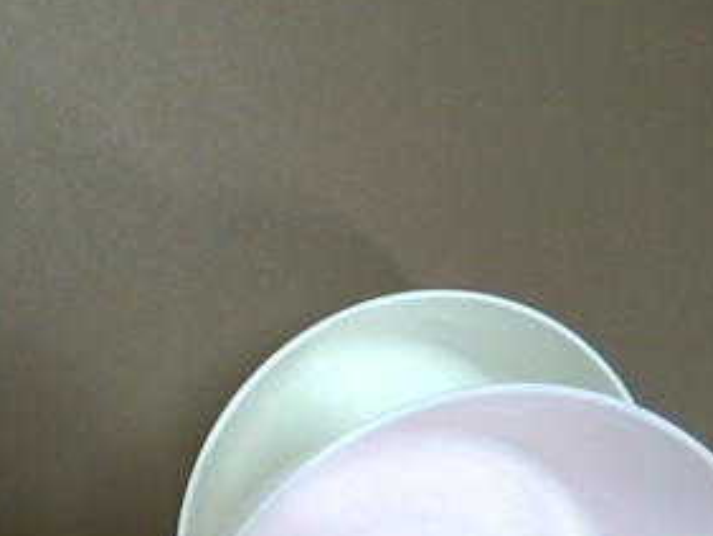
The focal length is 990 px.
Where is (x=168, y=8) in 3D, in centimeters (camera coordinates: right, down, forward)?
(-4.6, -6.3, 24.5)

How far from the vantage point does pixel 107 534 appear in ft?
0.791

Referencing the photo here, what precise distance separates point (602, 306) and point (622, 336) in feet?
0.035

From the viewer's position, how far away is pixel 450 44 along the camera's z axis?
10.53 inches

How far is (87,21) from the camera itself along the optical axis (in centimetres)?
23.8

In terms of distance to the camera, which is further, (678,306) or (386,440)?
(678,306)

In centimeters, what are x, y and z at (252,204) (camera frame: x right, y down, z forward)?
(-2.7, -1.6, 25.2)

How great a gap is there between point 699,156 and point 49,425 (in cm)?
19.1

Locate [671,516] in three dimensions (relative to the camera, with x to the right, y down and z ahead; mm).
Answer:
(57, 46, 185)

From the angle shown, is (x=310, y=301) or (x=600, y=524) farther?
(x=310, y=301)

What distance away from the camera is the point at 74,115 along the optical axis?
9.36 inches

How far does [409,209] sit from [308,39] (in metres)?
0.050

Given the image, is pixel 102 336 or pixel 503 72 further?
pixel 503 72

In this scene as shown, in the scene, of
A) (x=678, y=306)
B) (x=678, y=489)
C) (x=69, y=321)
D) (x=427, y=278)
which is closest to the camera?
(x=678, y=489)

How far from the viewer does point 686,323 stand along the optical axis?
291 mm

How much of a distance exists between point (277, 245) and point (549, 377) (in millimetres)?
82

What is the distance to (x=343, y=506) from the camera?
0.644ft

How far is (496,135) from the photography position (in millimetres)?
272

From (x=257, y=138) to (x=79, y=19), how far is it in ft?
0.170

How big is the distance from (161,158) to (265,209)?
0.029m

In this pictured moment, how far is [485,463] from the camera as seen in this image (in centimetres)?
19.9

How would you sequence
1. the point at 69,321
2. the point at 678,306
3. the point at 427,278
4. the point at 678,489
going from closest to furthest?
the point at 678,489 → the point at 69,321 → the point at 427,278 → the point at 678,306

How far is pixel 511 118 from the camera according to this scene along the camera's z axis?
27.3cm
